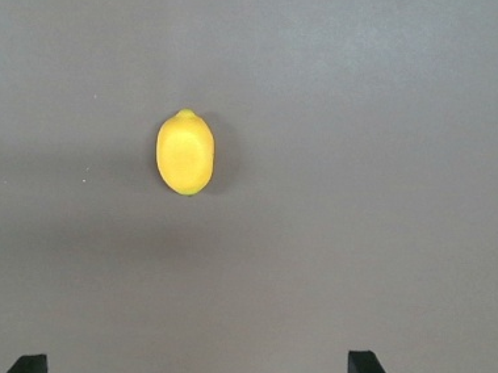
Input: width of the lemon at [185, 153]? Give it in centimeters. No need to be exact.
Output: around 6 cm
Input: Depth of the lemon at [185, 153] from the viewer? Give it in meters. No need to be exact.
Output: around 0.52 m
